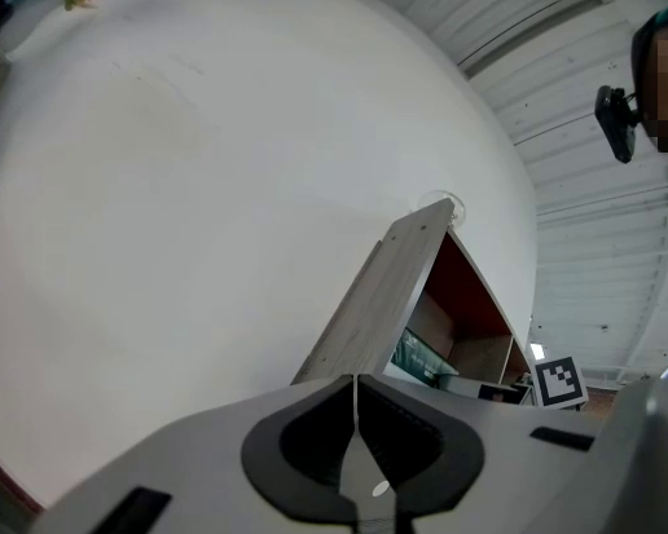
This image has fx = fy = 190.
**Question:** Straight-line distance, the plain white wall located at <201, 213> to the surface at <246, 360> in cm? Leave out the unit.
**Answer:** 20.6

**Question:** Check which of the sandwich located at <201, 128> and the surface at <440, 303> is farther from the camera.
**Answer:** can't see any sandwich

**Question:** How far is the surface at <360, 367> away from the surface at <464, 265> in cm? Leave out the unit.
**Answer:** 21.0

